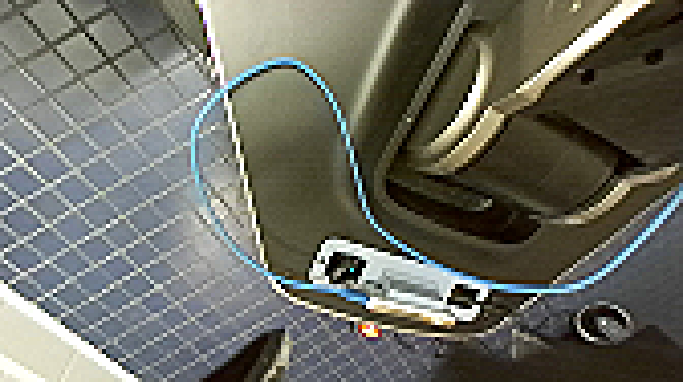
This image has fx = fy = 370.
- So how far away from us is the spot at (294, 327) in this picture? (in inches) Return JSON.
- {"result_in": 32.3}
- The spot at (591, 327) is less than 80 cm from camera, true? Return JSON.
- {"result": false}
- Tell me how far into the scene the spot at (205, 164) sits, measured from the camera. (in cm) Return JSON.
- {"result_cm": 61.4}
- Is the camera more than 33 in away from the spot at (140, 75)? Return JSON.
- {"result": false}
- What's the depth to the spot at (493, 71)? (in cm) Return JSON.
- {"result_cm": 26.0}
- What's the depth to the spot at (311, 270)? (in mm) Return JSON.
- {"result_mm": 376}
